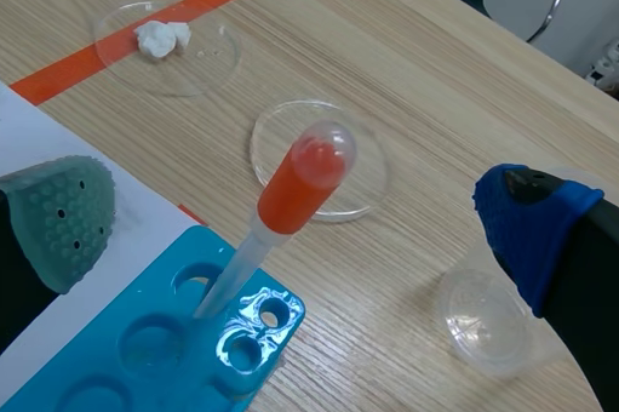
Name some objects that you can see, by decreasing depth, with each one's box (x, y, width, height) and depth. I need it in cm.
- clear petri dish: [94, 1, 147, 96], 32.4 cm
- clear petri dish: [250, 99, 140, 124], 30.2 cm
- white cotton ball: [134, 21, 43, 38], 29.6 cm
- plastic pipette: [195, 121, 161, 196], 8.8 cm

